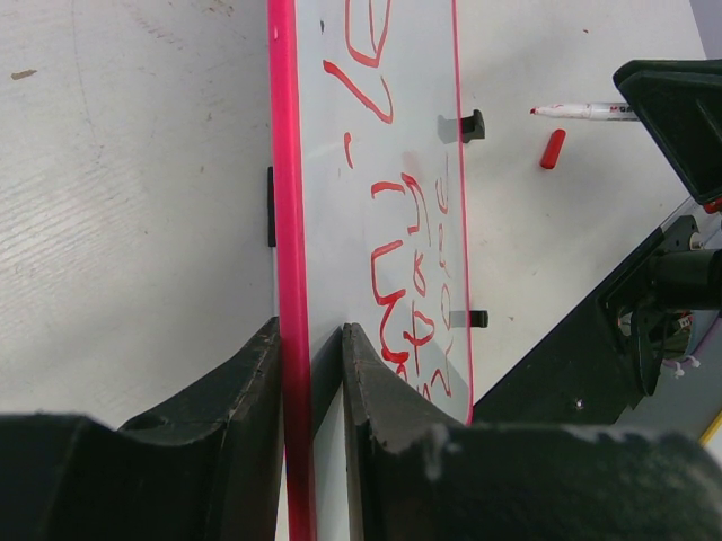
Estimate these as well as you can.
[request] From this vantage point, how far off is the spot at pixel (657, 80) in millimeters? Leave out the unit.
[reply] 257
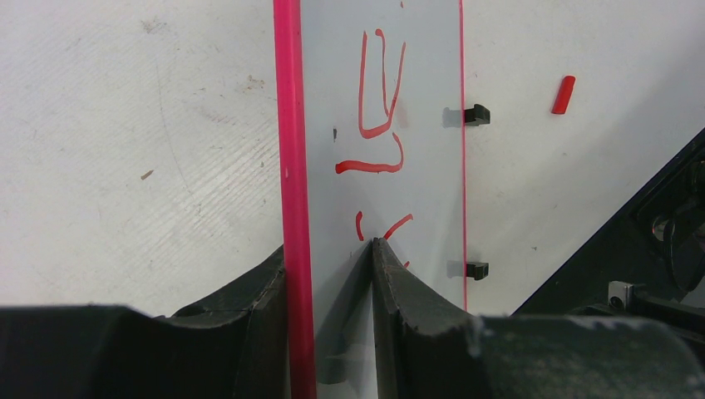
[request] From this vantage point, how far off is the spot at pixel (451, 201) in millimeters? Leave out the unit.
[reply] 279
